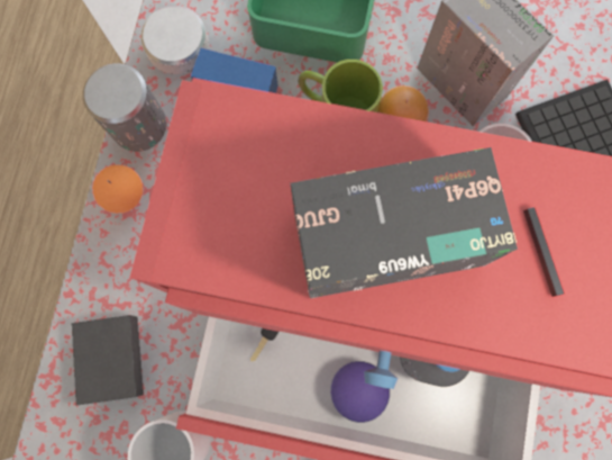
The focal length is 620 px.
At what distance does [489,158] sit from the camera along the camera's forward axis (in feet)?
1.228

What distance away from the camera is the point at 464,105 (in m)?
0.786

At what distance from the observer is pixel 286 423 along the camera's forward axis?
0.640 metres

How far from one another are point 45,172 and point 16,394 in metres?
0.442

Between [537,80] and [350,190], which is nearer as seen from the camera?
[350,190]

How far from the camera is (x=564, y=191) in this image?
446 millimetres

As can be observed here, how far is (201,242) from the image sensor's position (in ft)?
1.449

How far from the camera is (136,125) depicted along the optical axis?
0.726 m

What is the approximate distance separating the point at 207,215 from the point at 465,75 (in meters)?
0.425

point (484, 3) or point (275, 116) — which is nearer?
point (275, 116)

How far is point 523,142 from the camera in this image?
1.489 ft

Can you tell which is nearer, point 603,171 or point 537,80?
point 603,171

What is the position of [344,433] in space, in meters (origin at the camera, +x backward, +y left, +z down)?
(-0.657, -0.040, 0.215)

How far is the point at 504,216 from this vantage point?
0.367 m

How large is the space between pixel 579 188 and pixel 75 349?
1.865 feet

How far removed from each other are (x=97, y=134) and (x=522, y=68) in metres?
0.971

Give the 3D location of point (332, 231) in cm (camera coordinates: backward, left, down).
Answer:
(-36.7, -1.6, 0.1)
